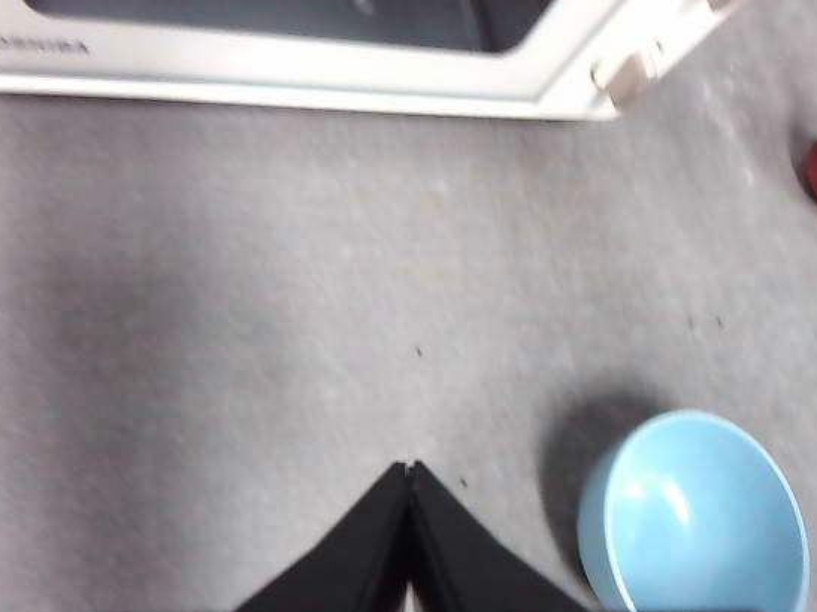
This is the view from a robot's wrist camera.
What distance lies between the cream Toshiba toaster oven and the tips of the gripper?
26.2 centimetres.
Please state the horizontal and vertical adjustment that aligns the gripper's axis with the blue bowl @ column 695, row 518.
16.0 centimetres right, then 15.3 centimetres down.
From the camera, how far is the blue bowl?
38.2 centimetres.
